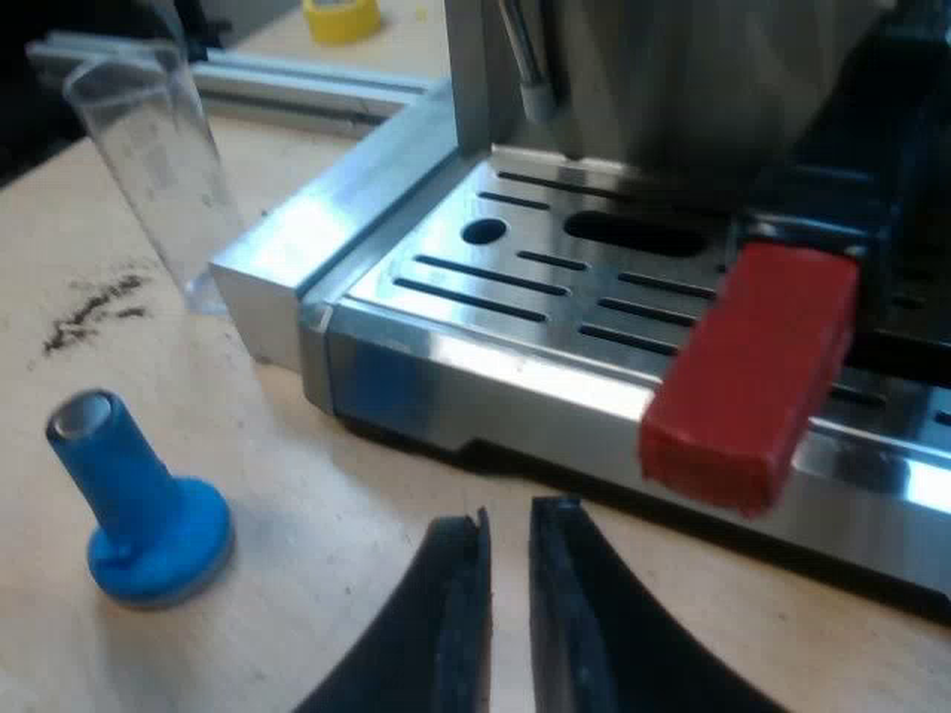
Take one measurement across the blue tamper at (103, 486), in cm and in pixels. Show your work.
Physical span ≈ 7.3 cm
Endpoints: (47, 432), (204, 582)
Apparent span = √((204 - 47)² + (582 - 432)²) = 217 px
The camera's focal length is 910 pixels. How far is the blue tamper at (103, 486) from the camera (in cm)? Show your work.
Distance from the camera = focal length · physical span / apparent span = 910 · 7.3 / 217 = 30.6 cm
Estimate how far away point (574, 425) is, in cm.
29.1
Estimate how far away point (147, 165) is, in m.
0.39
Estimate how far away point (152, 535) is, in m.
0.31
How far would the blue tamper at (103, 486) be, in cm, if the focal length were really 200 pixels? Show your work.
Distance from the camera = focal length · physical span / apparent span = 200 · 7.3 / 217 = 6.7 cm
